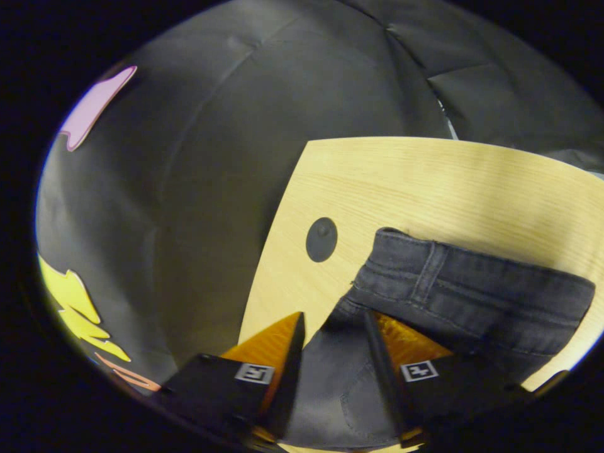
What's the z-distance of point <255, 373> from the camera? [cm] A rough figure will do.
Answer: 6 cm.
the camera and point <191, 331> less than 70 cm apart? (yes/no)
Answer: Yes.
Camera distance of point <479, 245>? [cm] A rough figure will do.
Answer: 9 cm.
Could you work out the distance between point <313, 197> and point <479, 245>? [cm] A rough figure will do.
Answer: 21 cm.
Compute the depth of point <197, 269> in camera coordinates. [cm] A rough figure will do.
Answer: 31 cm.
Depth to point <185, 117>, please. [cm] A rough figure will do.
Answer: 21 cm.
